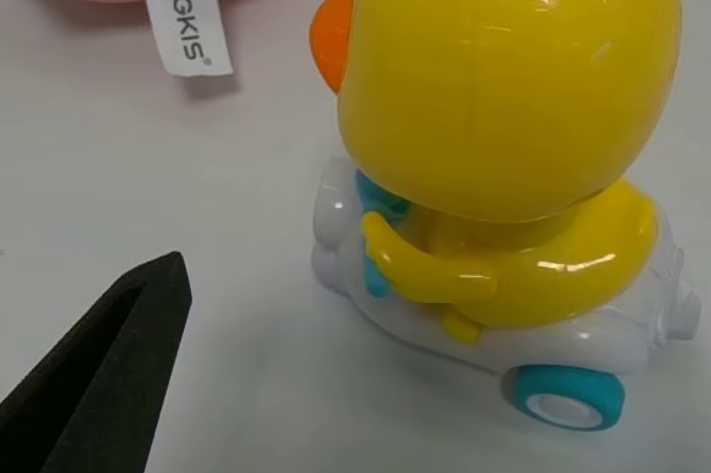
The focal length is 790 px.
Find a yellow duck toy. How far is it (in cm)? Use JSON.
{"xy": [496, 46], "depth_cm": 10.5}
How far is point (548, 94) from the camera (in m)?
0.107
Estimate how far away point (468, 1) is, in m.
0.103
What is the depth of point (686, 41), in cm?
24.3
